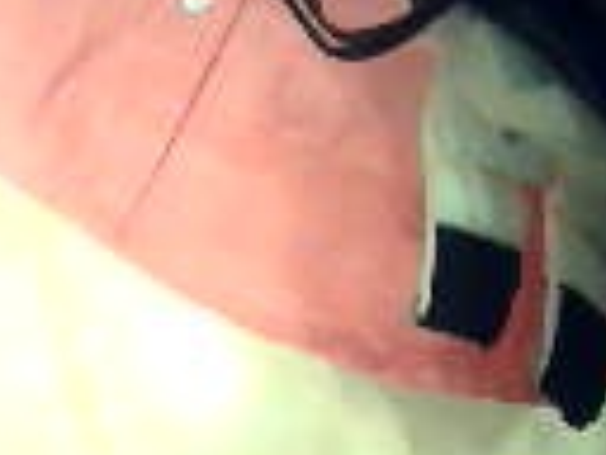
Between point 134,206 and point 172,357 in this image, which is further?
point 172,357

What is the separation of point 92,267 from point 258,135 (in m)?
0.100

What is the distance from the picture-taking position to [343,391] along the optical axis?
6.84 inches

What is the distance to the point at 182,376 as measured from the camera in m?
0.167

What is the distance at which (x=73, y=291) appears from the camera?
0.163 metres

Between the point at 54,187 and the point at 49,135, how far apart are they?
0.93 inches

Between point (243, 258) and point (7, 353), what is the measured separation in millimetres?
157

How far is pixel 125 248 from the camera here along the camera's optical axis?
0.148 m

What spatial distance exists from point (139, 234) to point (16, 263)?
0.087 meters

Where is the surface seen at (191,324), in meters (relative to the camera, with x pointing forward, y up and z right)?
(0.168, -0.044, -0.050)

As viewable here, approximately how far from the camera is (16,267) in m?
0.160

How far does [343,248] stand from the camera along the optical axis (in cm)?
15.0

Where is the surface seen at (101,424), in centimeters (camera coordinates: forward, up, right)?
(16.3, -10.8, -10.6)

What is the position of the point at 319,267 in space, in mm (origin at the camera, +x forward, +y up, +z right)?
(150, -14, 6)

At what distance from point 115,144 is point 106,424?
0.151 m

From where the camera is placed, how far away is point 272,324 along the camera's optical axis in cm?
14.4

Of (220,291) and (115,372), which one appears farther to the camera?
(115,372)

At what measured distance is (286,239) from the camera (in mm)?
150

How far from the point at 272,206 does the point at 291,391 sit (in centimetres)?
8.5

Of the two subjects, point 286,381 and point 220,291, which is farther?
point 286,381

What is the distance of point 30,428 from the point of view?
159mm
